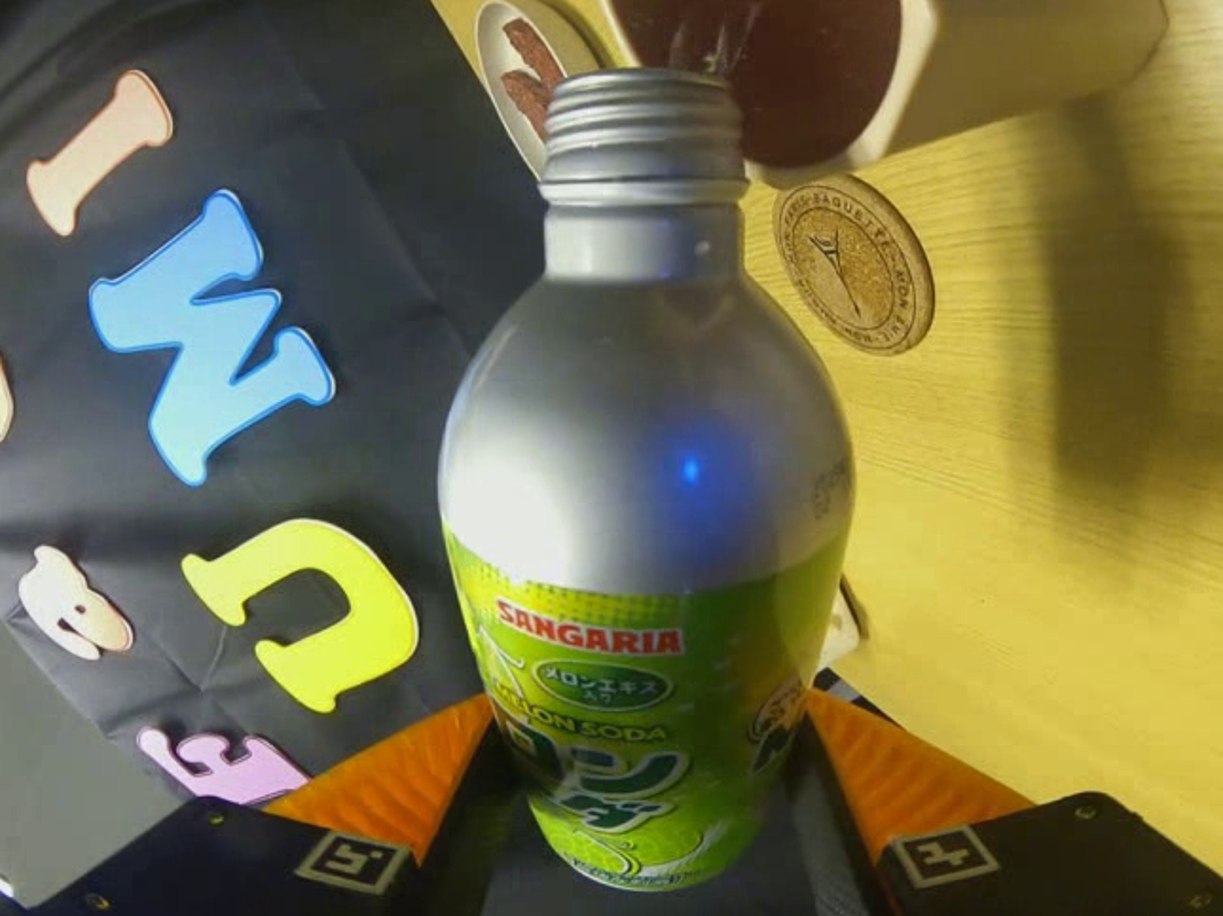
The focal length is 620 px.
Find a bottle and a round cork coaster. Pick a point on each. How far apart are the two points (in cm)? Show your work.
Bottle: pixel (645, 448), depth: about 7.4 cm
Round cork coaster: pixel (856, 262), depth: about 27.7 cm
Gap in the image plane: about 14.4 cm
Depth gap = 27.7 - 7.4 = 20.3 cm
Distance = sqrt(gap in the image plane^2 + depth gap^2) = sqrt(14.4^2 + 20.3^2) = 24.9 cm
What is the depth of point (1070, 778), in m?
0.346
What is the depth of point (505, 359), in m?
0.082
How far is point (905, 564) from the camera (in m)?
0.423
